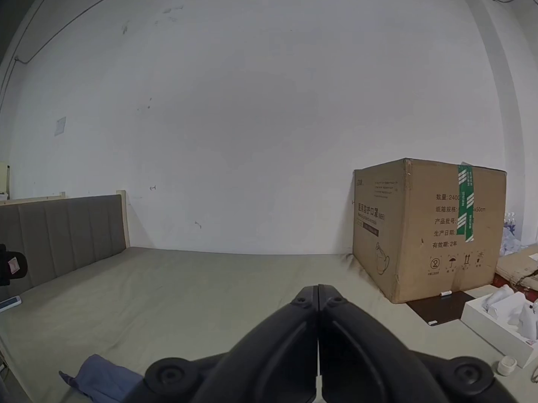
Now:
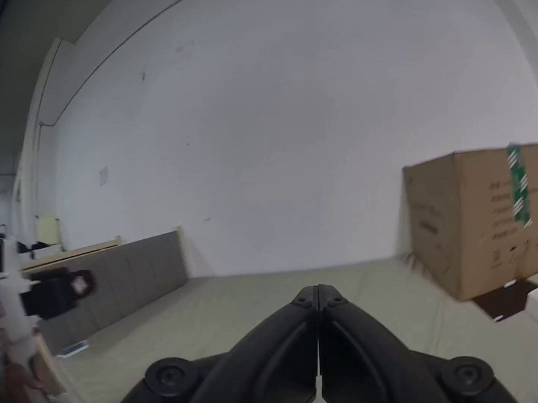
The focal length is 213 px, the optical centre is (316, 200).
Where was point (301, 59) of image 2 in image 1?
[281, 47]
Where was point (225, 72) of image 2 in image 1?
[204, 43]
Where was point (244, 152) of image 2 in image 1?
[203, 125]
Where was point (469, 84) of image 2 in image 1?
[437, 106]
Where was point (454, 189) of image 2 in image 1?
[400, 193]
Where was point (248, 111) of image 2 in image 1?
[217, 86]
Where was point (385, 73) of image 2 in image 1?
[358, 78]
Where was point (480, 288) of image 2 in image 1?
[415, 293]
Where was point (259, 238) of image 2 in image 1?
[201, 215]
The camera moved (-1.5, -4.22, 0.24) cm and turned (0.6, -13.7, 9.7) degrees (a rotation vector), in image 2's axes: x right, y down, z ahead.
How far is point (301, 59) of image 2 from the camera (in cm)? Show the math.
Same point in image 1: (281, 47)
Lens distortion: too large to triangulate
Depth by eye ≈ 116.8 cm
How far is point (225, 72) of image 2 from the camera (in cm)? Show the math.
Same point in image 1: (204, 43)
Lens distortion: too large to triangulate
Depth by eye ≈ 123.4 cm
